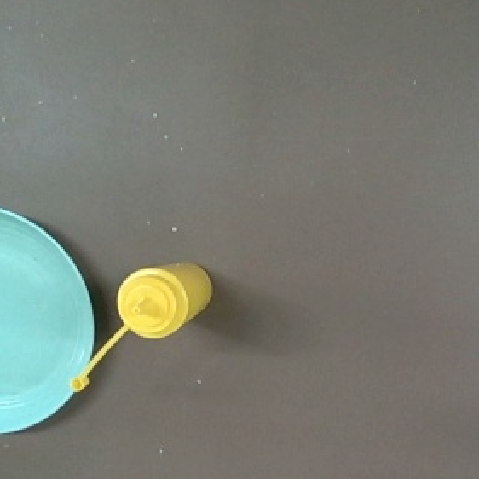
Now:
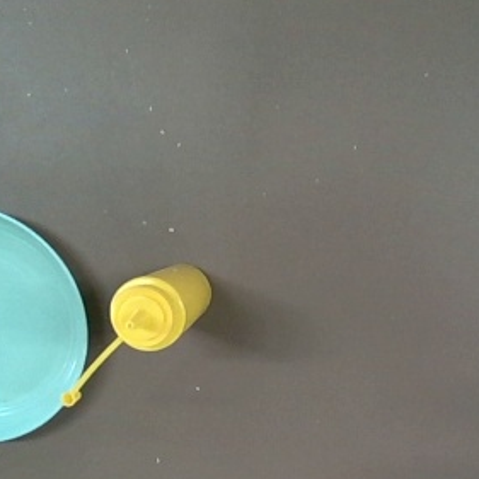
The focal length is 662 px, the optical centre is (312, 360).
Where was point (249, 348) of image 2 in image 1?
[248, 342]
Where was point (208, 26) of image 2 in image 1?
[210, 37]
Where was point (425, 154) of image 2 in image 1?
[414, 156]
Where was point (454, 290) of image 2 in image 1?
[443, 286]
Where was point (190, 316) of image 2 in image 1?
[192, 306]
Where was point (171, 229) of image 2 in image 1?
[174, 228]
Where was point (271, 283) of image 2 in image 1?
[270, 280]
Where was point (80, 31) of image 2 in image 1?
[89, 42]
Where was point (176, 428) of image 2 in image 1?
[178, 420]
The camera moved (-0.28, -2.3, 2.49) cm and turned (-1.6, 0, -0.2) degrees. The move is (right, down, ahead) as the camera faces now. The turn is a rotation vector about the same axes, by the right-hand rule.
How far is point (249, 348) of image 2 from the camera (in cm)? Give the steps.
Match in image 1: (248, 342)
Lens distortion: small
Corrected for the turn = (248, 342) rotated by (1.6, 0, 0.2) degrees = (248, 323)
Disparity in y = 323 - 348 = -25 px
Pixels from centre = 323 - 360 = -37 px
Depth = (focal length * move down - pixels from centre * move ahead) / disparity = (662 * (-2.3) - (-37) * 2.49) / (-25) = (-1522.6 - (-92.13)) / (-25) = -1430.47 / (-25) = 57.2 cm
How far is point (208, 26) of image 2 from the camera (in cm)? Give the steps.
Match in image 1: (210, 37)
Lens distortion: small
Corrected for the turn = (210, 37) rotated by (1.6, 0, 0.2) degrees = (210, 13)
Disparity in y = 13 - 26 = -13 px
Pixels from centre = 13 - 360 = -347 px
Depth = (focal length * move down - pixels from centre * move ahead) / disparity = (662 * (-2.3) - (-347) * 2.49) / (-13) = (-1522.6 - (-864.03)) / (-13) = -658.57 / (-13) = 50.7 cm
